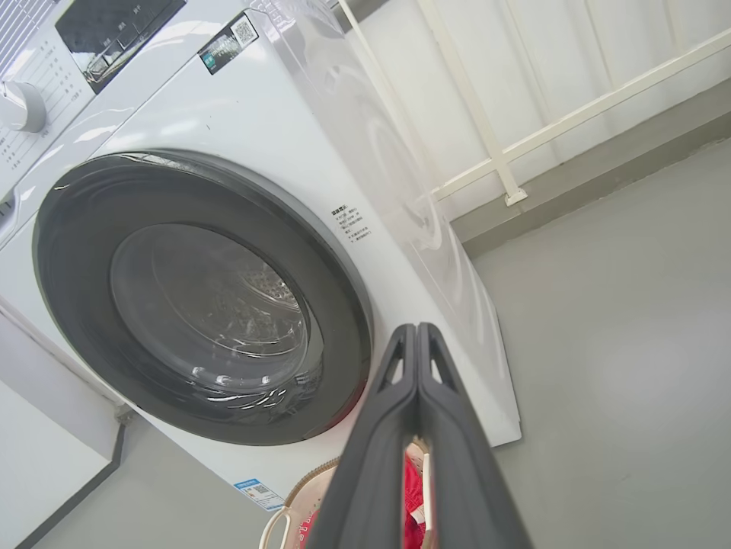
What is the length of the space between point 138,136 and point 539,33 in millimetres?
1111

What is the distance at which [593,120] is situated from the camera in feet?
3.769

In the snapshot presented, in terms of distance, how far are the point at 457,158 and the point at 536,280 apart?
52.6cm

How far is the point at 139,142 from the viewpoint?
0.450m

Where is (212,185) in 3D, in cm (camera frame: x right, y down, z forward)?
(-16.2, -9.4, 41.0)

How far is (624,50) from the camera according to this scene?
3.319 feet

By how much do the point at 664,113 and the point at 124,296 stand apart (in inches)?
59.96

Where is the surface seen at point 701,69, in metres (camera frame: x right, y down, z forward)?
(1.047, -0.644, 1.029)

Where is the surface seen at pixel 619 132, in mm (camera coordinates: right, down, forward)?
(841, -474, 1150)

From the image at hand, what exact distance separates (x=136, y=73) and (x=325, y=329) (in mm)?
355

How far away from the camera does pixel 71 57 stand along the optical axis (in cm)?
43.1

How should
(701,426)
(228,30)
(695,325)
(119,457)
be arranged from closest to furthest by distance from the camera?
1. (228,30)
2. (701,426)
3. (695,325)
4. (119,457)

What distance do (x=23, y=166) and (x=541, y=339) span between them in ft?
2.906

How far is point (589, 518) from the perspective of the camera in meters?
0.450

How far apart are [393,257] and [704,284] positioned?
594 millimetres

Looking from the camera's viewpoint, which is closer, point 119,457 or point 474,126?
point 474,126

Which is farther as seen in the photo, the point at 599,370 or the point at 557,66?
the point at 557,66

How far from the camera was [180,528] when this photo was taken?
0.996 meters

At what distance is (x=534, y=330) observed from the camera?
0.785 metres

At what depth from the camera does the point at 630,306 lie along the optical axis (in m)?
0.675

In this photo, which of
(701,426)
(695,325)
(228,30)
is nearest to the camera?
(228,30)

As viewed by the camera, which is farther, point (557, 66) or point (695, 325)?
point (557, 66)

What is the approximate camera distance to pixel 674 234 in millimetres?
755
